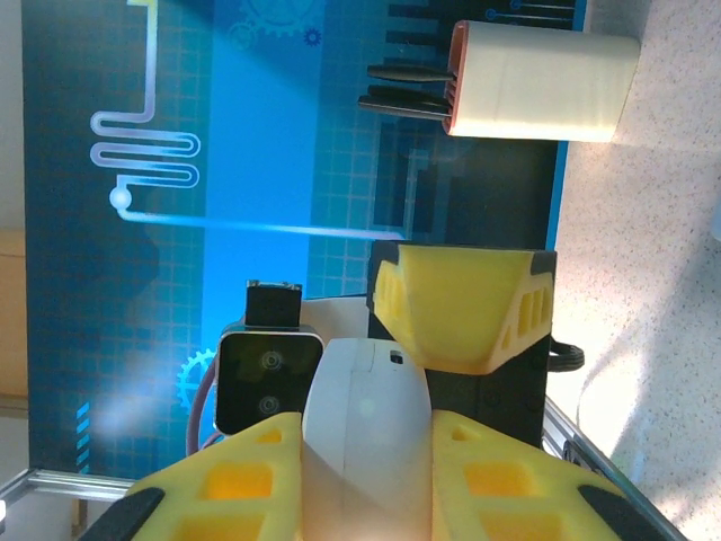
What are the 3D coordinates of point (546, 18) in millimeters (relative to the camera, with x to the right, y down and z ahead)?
(307, -426, 726)

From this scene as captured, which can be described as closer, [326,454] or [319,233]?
[326,454]

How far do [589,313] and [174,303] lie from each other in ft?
2.25

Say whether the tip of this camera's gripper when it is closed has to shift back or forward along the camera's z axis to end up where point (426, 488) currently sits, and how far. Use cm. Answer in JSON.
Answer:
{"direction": "back", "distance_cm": 1.7}

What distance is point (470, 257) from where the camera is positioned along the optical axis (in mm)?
95

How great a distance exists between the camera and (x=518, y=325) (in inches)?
4.04

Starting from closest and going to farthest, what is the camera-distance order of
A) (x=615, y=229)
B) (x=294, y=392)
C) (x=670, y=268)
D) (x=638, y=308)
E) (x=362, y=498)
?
(x=362, y=498), (x=294, y=392), (x=670, y=268), (x=638, y=308), (x=615, y=229)

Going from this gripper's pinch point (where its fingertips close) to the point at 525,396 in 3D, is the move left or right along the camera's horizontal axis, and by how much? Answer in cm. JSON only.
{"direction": "right", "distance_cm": 5.9}

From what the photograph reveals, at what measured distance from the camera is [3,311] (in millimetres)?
1354

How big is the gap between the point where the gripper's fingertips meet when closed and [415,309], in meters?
0.03

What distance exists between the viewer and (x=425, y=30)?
74.1 centimetres

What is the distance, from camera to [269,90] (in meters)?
0.76

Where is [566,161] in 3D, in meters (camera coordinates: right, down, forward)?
(0.317, -0.176, 0.681)

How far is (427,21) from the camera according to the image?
2.425 feet

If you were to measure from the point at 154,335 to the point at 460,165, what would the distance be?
2.094 ft

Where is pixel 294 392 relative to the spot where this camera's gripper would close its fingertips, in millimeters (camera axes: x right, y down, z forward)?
(-28, 11, 79)

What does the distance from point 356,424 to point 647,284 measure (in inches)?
18.58

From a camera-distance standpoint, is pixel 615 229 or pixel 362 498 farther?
pixel 615 229

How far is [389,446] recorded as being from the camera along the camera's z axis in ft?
0.25

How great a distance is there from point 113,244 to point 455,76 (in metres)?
0.66

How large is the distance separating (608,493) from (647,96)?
0.55m

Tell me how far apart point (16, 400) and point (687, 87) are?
1801mm

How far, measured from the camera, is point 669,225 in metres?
0.42

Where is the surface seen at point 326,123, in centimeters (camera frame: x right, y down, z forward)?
(-6.2, -26.2, 76.3)

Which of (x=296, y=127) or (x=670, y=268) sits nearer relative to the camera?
(x=670, y=268)

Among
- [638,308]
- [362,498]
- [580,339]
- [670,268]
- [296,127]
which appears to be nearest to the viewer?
[362,498]

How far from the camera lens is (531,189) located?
76.3 cm
